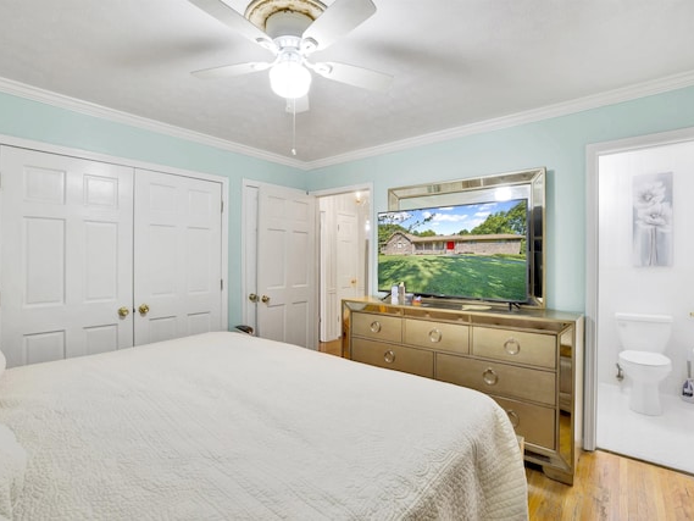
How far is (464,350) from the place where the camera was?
2508 millimetres

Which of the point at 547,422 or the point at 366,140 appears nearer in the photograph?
the point at 547,422

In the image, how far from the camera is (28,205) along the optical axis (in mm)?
2355

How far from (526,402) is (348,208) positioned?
12.6 ft

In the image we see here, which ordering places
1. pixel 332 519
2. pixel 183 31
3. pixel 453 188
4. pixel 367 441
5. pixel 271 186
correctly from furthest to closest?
pixel 271 186 → pixel 453 188 → pixel 183 31 → pixel 367 441 → pixel 332 519

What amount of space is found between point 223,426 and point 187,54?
1876 millimetres

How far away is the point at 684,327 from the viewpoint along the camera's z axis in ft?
10.9

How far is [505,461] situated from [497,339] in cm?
110

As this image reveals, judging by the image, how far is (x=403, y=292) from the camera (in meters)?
3.13

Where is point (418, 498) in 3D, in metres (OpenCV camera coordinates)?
(0.19, 0.61, 0.94)

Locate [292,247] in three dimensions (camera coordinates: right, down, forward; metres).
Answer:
(-0.59, -0.14, 3.87)

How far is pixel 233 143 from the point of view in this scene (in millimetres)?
3432

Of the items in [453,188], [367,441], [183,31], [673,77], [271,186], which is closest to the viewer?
[367,441]

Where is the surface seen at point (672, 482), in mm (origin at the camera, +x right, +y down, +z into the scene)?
(1947, 1327, 2172)

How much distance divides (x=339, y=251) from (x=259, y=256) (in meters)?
2.04

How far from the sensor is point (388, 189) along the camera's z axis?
3.48m

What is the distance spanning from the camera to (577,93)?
2390 millimetres

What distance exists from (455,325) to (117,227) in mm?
2612

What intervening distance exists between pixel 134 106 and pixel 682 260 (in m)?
4.81

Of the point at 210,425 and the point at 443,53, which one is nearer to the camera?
the point at 210,425

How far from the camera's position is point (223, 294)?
338cm

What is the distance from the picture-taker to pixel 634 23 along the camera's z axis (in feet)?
5.50

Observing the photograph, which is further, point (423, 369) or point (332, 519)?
point (423, 369)
